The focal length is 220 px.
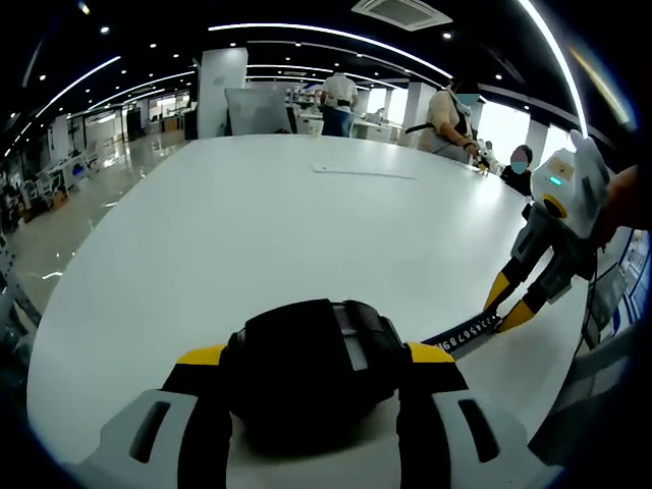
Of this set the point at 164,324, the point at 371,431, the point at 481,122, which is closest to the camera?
the point at 371,431

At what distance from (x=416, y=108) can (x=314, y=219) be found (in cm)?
605.6

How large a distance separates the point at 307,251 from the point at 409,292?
12.4cm

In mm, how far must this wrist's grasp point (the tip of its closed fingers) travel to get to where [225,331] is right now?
93

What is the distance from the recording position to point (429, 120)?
122.6 cm

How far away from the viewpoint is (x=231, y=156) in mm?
572

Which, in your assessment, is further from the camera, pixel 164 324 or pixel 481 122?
pixel 481 122

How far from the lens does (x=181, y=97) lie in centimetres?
336.1

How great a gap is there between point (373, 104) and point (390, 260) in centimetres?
685.2

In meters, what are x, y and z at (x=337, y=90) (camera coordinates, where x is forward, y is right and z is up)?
(2.060, 0.181, 1.876)

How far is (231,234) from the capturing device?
0.260m

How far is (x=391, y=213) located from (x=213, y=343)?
12.90 inches

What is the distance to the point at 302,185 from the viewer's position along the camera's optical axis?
41.2cm

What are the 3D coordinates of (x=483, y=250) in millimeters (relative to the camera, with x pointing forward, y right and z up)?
(306, 286, -3)

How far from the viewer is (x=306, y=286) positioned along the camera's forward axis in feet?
0.681

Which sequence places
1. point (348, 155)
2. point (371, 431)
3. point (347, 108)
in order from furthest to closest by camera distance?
point (347, 108) > point (348, 155) > point (371, 431)

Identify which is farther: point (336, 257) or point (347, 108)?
point (347, 108)

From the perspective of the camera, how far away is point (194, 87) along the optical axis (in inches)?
120.99

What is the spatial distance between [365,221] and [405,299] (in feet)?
0.493

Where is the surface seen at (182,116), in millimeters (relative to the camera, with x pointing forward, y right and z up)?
(3594, -3292, 3107)

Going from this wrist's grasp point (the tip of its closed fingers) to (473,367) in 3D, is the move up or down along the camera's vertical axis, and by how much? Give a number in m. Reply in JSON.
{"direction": "down", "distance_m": 0.052}

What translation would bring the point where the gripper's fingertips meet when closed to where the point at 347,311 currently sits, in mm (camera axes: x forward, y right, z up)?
(-38, 6, 35)

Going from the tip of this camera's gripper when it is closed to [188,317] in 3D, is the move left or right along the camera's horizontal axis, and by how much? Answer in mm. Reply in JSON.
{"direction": "left", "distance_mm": 122}

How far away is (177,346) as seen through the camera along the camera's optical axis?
134 mm

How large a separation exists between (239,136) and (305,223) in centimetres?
86.8

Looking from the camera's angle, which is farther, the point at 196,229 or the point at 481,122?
the point at 481,122

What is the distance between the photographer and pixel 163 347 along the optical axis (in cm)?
12.9
